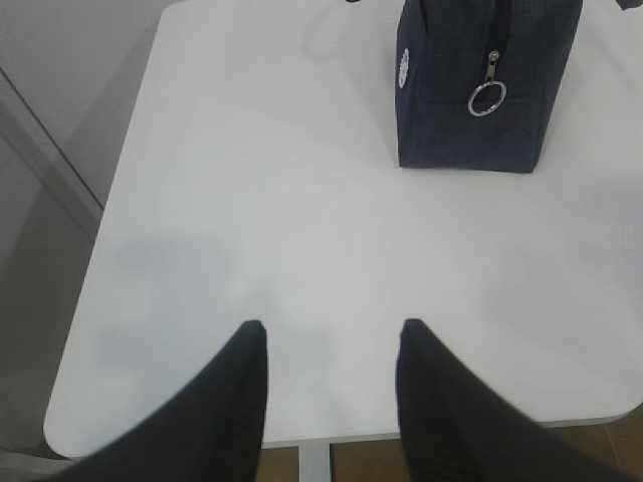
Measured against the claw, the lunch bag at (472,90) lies right.
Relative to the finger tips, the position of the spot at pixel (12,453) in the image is lower.
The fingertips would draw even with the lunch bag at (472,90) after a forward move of 11.7 in.
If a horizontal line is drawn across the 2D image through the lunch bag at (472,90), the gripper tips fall below it.
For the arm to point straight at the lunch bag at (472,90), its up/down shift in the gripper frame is 1.4 in up.
